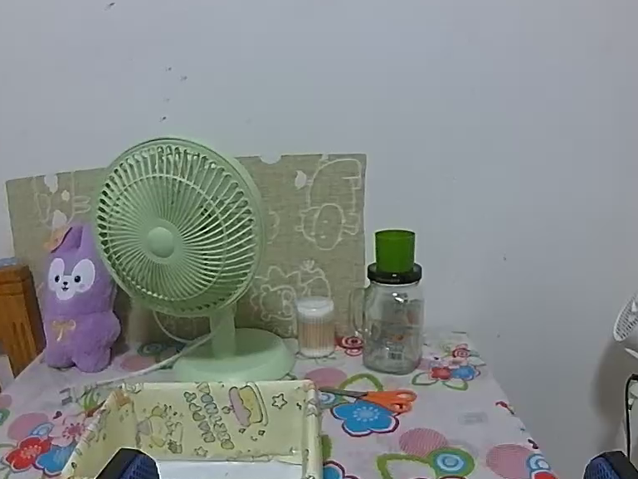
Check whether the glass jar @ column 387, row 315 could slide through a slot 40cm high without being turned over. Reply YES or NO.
YES

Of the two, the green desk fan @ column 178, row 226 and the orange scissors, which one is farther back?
orange scissors

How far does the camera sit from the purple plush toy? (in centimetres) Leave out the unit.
66.5

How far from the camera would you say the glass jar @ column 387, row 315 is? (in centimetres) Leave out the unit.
67.2

